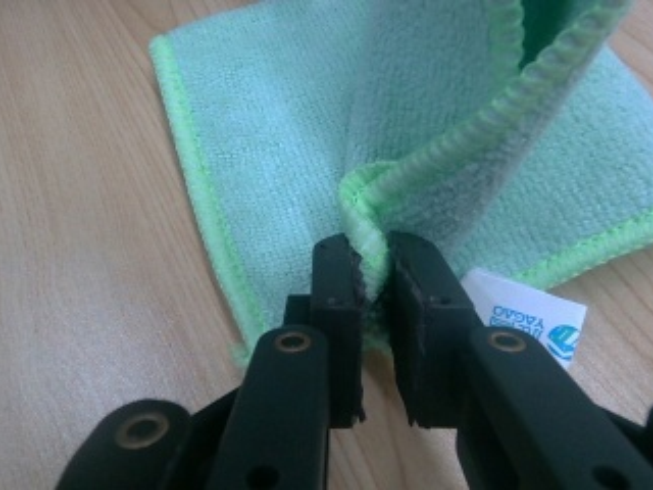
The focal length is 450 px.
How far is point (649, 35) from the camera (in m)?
0.147
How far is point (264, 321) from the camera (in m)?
0.116
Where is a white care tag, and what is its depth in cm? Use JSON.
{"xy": [511, 305], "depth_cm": 8.9}
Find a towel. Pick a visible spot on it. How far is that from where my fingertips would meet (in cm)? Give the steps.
Where the fingertips would meet: at (367, 270), depth: about 11.2 cm
Towel: at (547, 152), depth: about 9.9 cm
Forward = object depth - fingertip depth = 9.9 - 11.2 = -1.3 cm
Right of the fingertips: about 4.0 cm
Down from the fingertips: about -2.7 cm
Straight-line distance = sqrt(forward^2 + right^2 + down^2) = sqrt((-1.3)^2 + 4.0^2 + (-2.7)^2) = 5.0 cm
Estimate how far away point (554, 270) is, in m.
0.094
